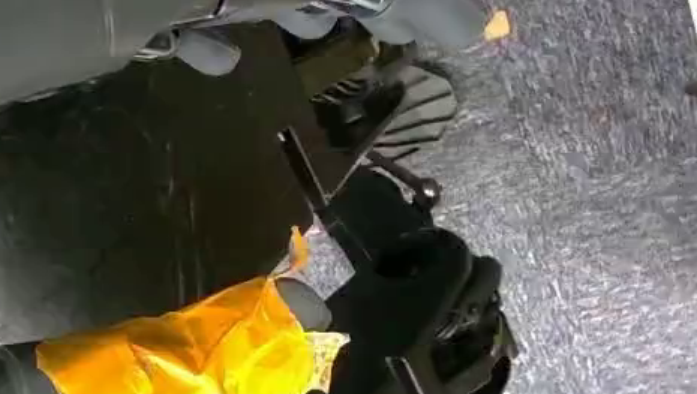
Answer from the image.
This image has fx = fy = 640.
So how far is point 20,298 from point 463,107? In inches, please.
approximately 19.5 inches
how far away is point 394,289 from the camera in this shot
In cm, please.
approximately 29.6 centimetres
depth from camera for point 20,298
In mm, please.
approximately 144 millimetres
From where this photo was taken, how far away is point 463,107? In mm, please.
approximately 594 millimetres
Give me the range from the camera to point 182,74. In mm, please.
approximately 176 millimetres
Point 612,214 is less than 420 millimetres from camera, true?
no
